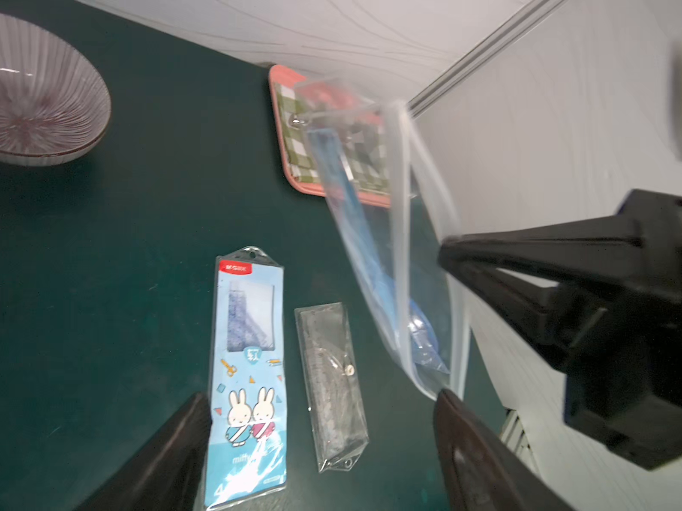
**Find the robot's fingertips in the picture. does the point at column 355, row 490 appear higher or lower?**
lower

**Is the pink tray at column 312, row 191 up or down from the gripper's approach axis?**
down

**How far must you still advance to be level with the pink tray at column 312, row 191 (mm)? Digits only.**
369

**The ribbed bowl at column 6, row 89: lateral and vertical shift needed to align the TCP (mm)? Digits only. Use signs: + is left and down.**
[251, -90]

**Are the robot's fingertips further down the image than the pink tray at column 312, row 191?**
yes

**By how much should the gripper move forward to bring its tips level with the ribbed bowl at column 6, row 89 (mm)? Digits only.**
197

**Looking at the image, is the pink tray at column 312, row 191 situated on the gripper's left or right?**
left

